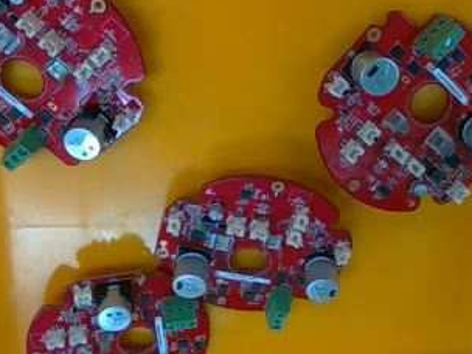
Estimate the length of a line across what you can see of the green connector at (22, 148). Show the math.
Actual size ≈ 2.1 cm
Endpoints: (5, 166), (41, 130)
Size in pixels = √((41 − 5)² + (166 − 130)²) = 51 px
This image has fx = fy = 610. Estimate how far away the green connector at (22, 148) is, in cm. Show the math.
Distance from the camera = focal length × actual size / size in pixels = 610 × 2.1 / 51 = 25.1 cm
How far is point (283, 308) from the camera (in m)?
0.31
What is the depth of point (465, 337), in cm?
34.0
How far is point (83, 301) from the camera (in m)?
0.29
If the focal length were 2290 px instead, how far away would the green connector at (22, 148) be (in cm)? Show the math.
Distance from the camera = focal length × actual size / size in pixels = 2290 × 2.1 / 51 = 94.3 cm
